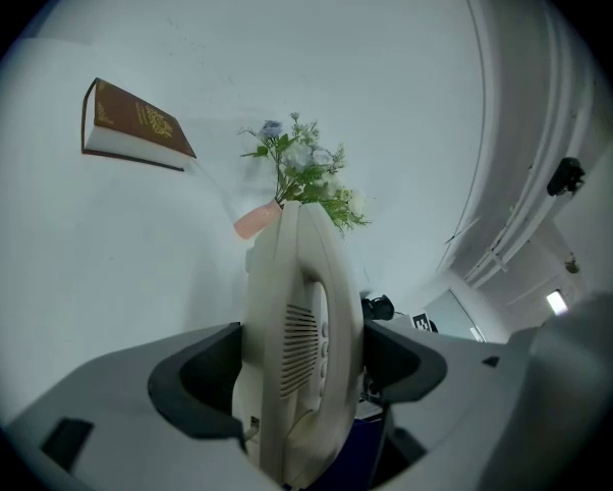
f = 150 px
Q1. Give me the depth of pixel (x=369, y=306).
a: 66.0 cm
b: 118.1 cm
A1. b

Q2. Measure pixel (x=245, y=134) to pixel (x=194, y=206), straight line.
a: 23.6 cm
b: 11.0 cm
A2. a

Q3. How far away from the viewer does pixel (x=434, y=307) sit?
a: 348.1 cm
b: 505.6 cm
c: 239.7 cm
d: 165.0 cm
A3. d

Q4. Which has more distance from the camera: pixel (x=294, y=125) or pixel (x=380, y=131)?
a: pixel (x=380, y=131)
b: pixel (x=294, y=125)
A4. a

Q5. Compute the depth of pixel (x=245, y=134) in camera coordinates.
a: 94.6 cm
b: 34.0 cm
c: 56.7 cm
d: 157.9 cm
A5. b

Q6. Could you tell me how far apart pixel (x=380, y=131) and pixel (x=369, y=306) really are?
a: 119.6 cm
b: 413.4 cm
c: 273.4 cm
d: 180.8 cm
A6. a

